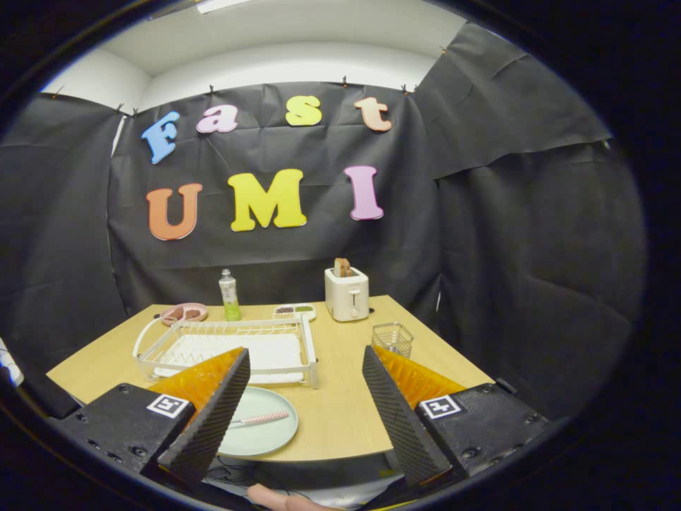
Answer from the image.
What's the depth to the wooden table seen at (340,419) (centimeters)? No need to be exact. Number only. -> 30
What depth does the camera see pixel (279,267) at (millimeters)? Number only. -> 1006
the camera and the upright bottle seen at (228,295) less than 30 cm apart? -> No.
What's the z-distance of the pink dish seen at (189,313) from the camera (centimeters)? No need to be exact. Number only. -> 75
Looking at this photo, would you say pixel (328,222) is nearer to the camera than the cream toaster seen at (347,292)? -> No.
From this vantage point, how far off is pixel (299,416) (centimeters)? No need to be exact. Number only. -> 30
